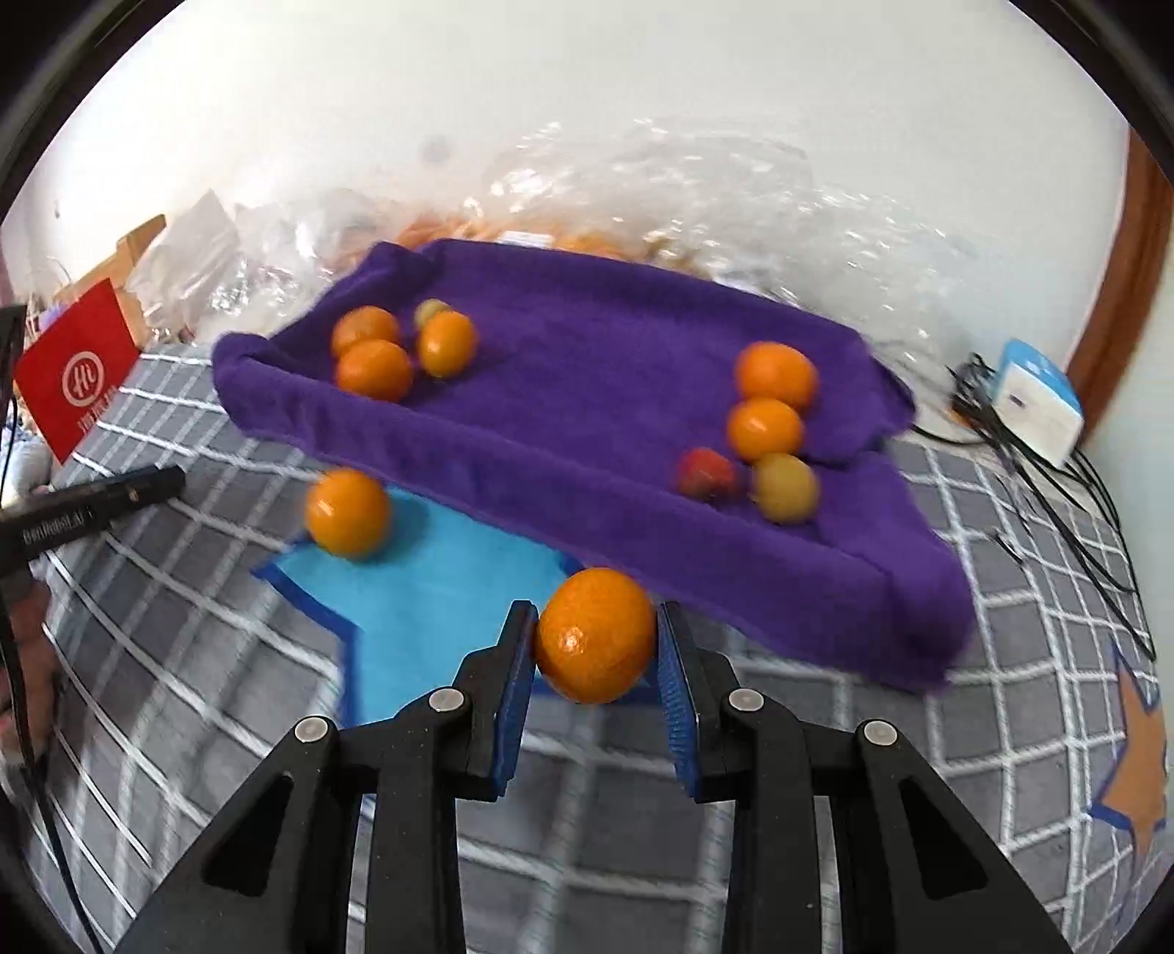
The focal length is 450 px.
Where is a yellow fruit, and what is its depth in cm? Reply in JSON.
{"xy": [596, 627], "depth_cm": 10.3}
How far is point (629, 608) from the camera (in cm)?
10.7
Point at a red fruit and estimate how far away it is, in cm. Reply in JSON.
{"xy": [706, 478], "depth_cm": 16.7}
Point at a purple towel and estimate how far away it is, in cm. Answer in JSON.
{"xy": [601, 372], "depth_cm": 24.0}
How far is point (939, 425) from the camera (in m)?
0.25
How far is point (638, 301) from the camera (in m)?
0.29
